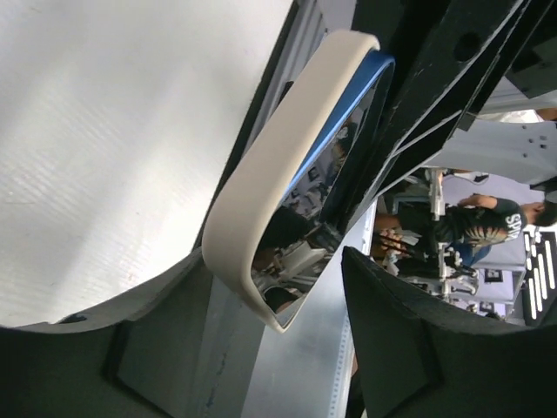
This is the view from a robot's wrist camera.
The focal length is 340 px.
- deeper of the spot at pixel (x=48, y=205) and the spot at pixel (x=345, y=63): the spot at pixel (x=48, y=205)
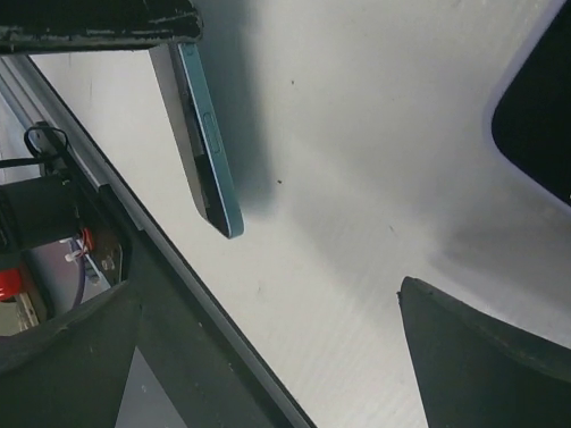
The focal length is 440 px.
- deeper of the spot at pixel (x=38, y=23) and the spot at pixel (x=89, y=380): the spot at pixel (x=38, y=23)
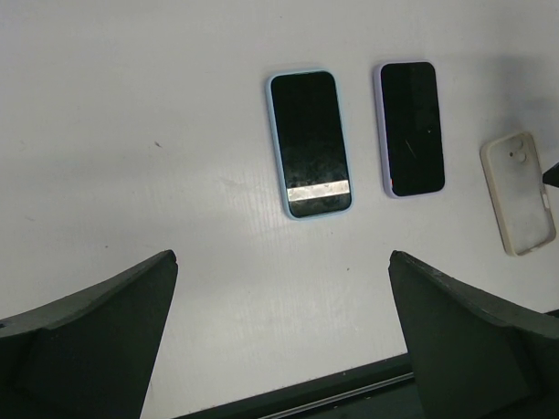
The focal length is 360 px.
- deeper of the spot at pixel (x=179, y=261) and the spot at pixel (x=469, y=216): the spot at pixel (x=469, y=216)
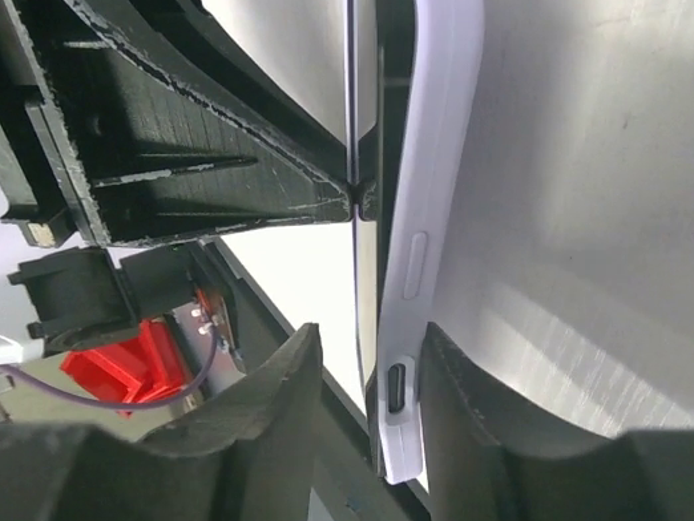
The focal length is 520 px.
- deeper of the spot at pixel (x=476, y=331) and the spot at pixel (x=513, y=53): the spot at pixel (x=476, y=331)
